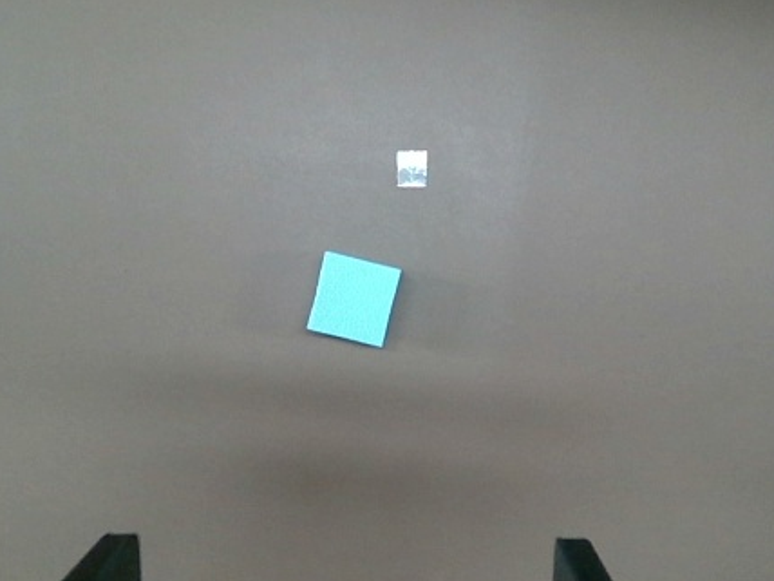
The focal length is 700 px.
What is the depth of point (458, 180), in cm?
57.6
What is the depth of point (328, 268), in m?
0.531
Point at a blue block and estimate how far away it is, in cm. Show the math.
Pixel: (355, 288)
Edges: (345, 337), (363, 261)
Apparent size = sqrt((363 - 345)^2 + (337 - 261)^2) = 78 px
Physical size ≈ 5.9 cm
Distance = focal length * physical size / apparent size = 700 * 5.9 / 78 = 52.9 cm
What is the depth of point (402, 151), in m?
0.574
